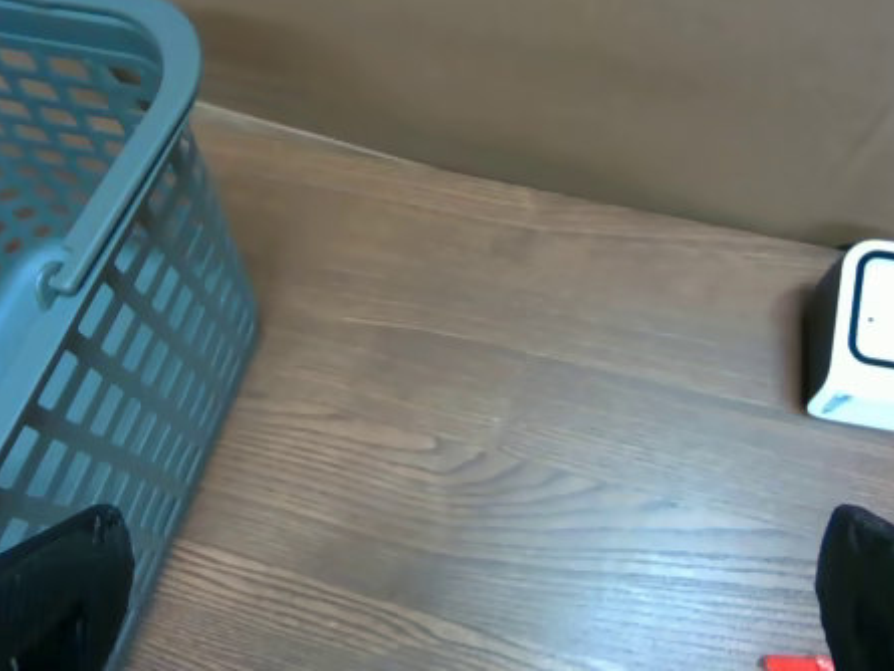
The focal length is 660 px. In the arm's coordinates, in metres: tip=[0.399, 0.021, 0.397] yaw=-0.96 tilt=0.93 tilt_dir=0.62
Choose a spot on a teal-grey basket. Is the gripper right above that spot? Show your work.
Teal-grey basket: pixel (41, 302)
Going straight down, the gripper lands at: (465, 625)
Gap right in the image ≈ -0.181 m
Gap up in the image ≈ 0.115 m
Image right, in the arm's axes = (cos(yaw), sin(yaw)) = (cos(-0.96), sin(-0.96)) = (0.574, -0.819)
Image up, in the arm's axes = (-sin(yaw), cos(yaw)) = (0.819, 0.574)
Move = gap right × image right + gap up × image up = -0.181 × (0.574, -0.819) + 0.115 × (0.819, 0.574) = (-0.010, 0.214) m
Goal = tip + move = (0.399, 0.021) + (-0.010, 0.214) = (0.389, 0.235) m
Distance to move = √((-0.010)² + 0.214²) = 0.214 m
Lined up (within 0.02 m)? 0.214 ≥ 0.02, so no
